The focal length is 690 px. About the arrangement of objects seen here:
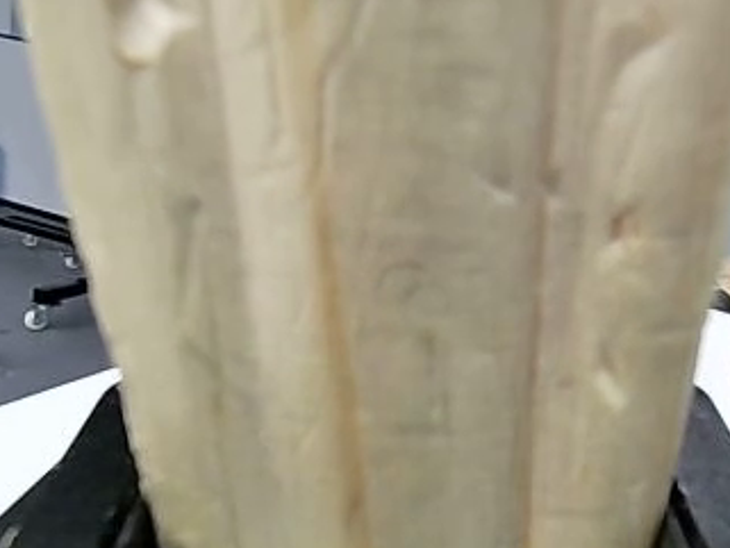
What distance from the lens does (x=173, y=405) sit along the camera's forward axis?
5.7cm

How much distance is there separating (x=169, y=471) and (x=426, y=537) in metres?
0.022

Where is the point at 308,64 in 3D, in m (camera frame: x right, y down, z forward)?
(-0.004, -0.014, 0.046)

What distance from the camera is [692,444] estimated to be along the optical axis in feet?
0.209

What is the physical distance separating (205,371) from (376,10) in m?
0.030

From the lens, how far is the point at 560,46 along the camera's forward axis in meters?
0.045

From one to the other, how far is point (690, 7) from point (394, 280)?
2.7cm

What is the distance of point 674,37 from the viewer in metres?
0.045

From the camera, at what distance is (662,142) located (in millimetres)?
47

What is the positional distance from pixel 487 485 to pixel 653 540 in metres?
0.016

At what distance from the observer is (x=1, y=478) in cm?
38.1

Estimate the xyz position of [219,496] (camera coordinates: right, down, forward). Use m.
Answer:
(-0.012, 0.019, 0.059)

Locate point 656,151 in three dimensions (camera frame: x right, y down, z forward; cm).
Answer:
(2.1, -0.9, 4.8)

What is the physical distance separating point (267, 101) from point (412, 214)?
1.3cm

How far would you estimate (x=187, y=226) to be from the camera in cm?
5.2

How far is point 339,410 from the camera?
0.178 ft

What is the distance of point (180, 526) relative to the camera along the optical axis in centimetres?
6.0
